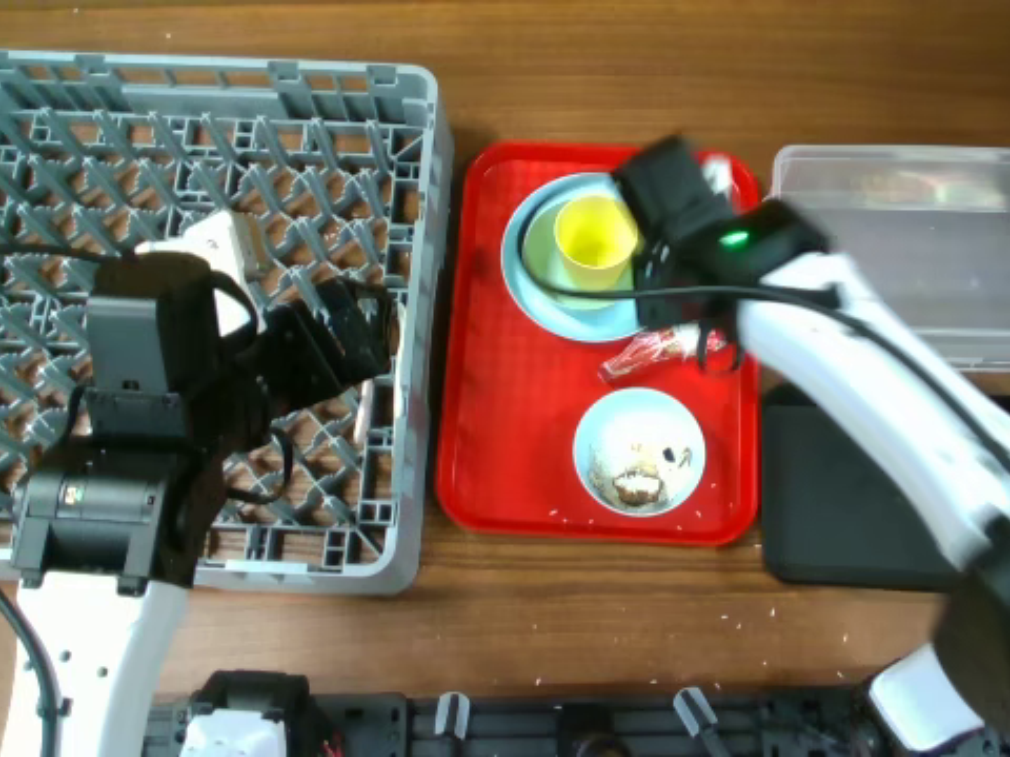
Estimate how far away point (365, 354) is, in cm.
60.7
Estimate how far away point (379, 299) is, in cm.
66.2
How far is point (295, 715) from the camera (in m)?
0.69
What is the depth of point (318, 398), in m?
0.61
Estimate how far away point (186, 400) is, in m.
0.49
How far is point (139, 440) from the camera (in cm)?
49.6
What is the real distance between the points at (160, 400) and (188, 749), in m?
0.28
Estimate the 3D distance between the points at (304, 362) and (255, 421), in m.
0.05
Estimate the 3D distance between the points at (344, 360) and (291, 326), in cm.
4.1
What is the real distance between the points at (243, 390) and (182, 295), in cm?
8.6
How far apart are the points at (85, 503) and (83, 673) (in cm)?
7.7
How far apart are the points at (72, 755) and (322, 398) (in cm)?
25.1
